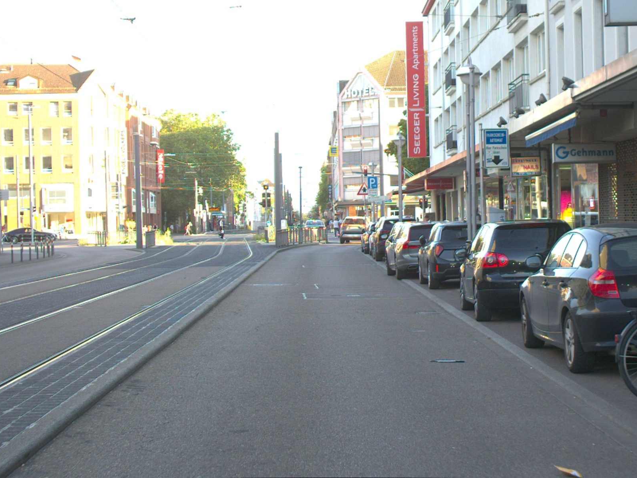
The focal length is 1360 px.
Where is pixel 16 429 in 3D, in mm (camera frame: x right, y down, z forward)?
(-2122, 1328, 9617)

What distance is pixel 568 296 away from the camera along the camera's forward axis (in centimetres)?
1281

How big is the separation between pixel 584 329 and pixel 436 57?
2506 inches

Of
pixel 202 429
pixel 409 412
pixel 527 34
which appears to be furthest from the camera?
pixel 527 34

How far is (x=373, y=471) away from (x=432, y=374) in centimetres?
536

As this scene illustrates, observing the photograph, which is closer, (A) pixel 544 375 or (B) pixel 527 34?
(A) pixel 544 375

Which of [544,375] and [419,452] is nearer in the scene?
[419,452]

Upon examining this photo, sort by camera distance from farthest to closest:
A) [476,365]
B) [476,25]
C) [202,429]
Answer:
[476,25], [476,365], [202,429]

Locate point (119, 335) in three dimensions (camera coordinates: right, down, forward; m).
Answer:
(-2.59, 1.25, 17.79)

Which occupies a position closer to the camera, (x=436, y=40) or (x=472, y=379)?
(x=472, y=379)

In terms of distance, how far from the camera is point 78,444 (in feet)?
30.6

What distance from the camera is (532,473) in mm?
8319

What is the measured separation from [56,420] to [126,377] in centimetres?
262

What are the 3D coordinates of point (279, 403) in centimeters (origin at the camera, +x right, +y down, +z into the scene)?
(-33, 138, 1150)

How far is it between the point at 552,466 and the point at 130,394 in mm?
4762

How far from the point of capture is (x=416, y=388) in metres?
12.6

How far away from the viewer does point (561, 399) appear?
38.7 ft

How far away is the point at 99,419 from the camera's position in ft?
34.7

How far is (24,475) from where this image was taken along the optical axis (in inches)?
322

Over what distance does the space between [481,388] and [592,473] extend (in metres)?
4.23

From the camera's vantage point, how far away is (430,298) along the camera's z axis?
27.0 meters

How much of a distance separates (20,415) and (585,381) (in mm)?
5416

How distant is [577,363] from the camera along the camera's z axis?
13.2 metres
